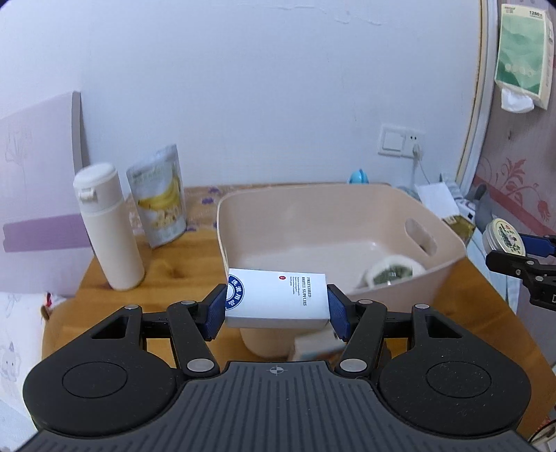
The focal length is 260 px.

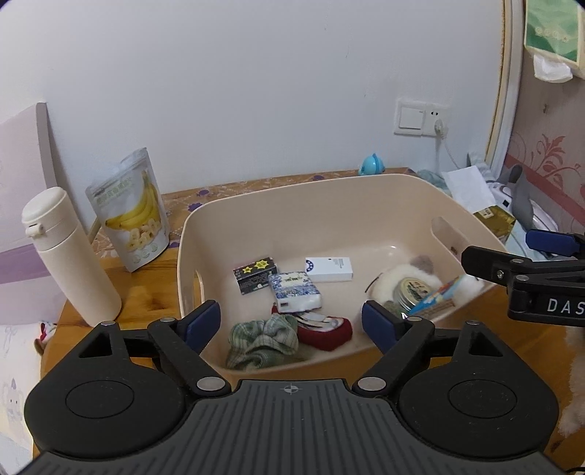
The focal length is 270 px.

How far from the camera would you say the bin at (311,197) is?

About 32.0 cm

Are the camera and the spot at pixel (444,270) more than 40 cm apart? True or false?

False

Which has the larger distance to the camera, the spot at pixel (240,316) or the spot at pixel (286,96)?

The spot at pixel (286,96)

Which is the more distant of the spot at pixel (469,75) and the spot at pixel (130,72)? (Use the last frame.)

The spot at pixel (469,75)

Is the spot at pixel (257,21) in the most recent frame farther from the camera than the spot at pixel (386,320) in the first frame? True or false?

True

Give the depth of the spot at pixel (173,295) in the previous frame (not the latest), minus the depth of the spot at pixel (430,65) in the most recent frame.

-15.9 cm

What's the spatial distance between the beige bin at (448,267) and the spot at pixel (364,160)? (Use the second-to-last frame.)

About 50.9 cm

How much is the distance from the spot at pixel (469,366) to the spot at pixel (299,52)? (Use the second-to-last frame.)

About 63.1 cm

